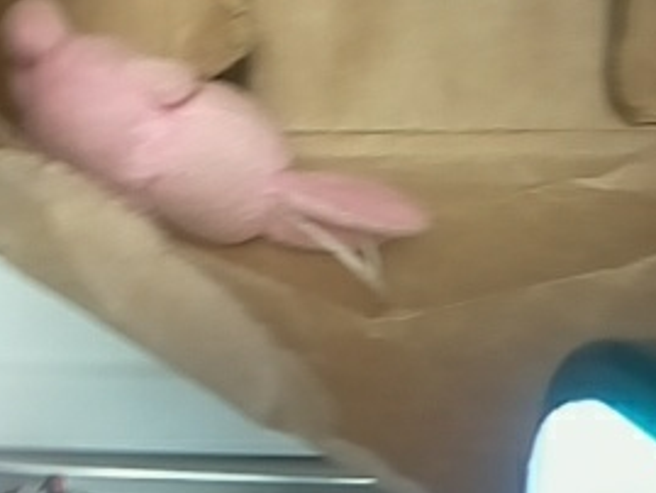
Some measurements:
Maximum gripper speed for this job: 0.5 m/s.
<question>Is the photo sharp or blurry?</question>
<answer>Blurry</answer>
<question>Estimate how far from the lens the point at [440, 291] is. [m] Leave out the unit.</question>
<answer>0.176</answer>
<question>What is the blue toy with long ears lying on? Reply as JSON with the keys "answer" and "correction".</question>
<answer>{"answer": "brown paper", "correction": "the toy with long ears is pink, not blue"}</answer>
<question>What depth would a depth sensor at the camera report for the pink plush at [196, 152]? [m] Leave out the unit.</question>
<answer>0.176</answer>
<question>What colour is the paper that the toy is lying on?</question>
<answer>Brown</answer>
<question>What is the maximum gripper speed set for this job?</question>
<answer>0.5 m/s</answer>
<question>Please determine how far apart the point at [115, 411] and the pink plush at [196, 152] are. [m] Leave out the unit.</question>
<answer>0.107</answer>
